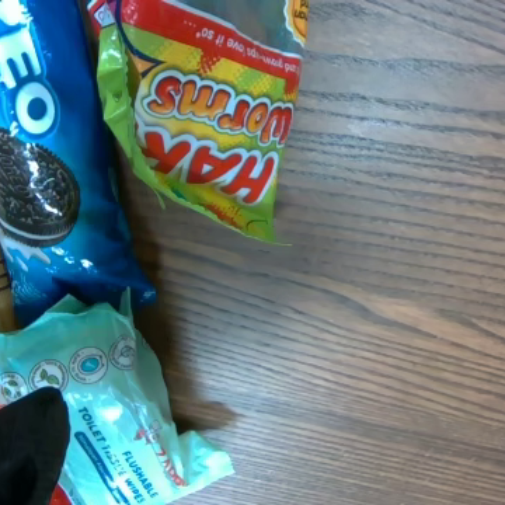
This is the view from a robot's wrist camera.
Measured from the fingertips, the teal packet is 12 centimeters away.
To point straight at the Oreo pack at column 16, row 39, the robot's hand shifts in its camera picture up.
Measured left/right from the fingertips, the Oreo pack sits 10 centimeters to the left.
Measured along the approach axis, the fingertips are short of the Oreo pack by 10 centimeters.
